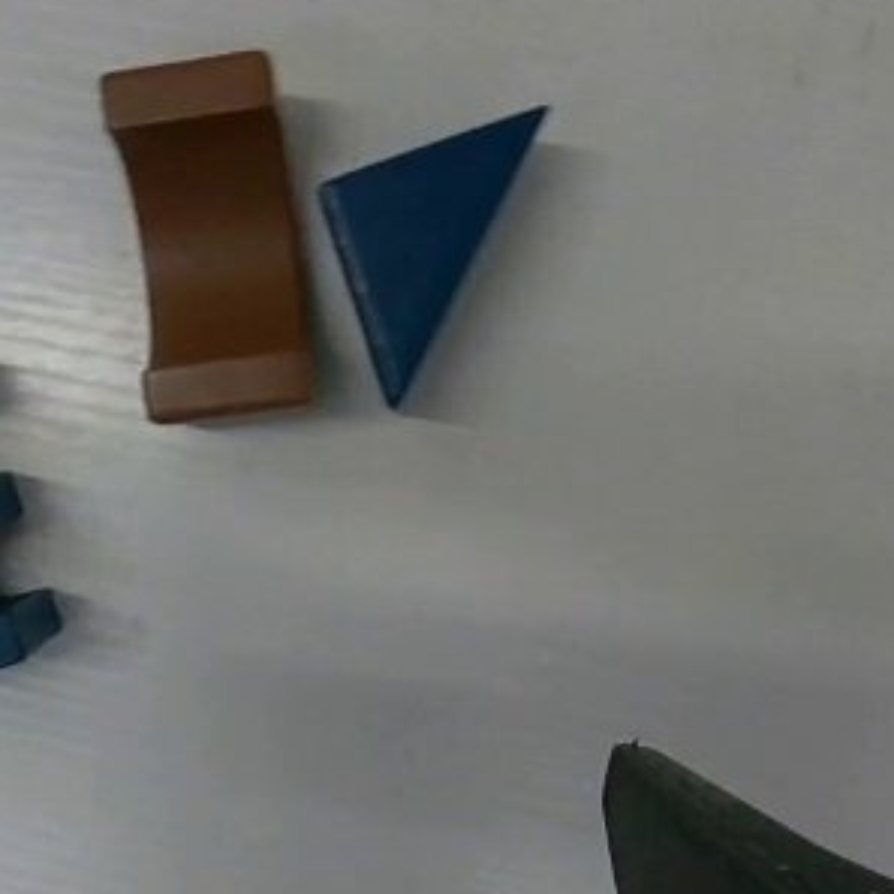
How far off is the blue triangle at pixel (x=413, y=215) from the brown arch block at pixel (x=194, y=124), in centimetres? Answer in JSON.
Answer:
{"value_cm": 4.0}
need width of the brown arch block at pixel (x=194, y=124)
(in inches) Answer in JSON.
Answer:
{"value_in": 1.1}
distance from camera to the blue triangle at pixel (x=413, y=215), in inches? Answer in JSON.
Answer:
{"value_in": 7.8}
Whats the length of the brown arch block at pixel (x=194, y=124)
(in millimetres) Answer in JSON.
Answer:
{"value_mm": 59}
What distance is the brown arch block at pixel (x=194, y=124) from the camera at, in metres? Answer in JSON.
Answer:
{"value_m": 0.200}
